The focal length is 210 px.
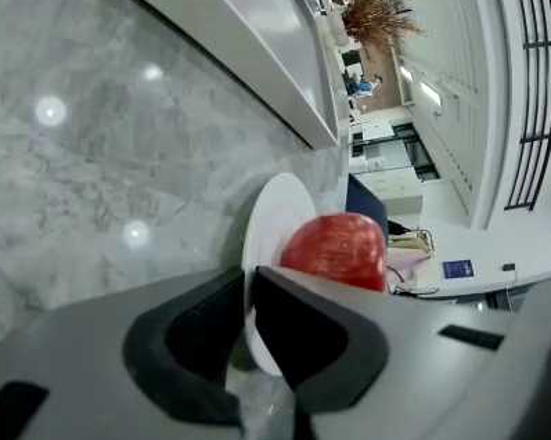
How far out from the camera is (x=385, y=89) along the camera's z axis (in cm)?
467.3

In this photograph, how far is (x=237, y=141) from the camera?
0.13m

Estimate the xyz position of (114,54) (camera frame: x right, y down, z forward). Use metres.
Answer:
(-0.066, -0.065, 0.052)

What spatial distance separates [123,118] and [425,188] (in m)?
5.13

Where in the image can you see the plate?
(274, 220)

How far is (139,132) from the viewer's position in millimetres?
70

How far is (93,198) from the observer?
0.187 ft

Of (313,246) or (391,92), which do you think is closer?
(313,246)

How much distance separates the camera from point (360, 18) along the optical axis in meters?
0.35

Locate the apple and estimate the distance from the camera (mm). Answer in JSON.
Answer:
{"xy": [335, 246], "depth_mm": 140}

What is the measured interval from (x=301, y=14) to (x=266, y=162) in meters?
0.32

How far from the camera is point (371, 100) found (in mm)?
4993

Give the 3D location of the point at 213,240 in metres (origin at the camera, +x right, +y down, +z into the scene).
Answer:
(-0.033, 0.011, 0.111)

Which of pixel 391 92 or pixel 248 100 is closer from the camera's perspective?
pixel 248 100

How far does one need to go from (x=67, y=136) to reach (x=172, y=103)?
0.05 metres

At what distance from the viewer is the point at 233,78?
0.12 metres

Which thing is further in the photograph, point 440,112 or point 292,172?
point 440,112

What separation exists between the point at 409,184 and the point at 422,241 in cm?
133.3

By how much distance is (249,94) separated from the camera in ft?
0.46
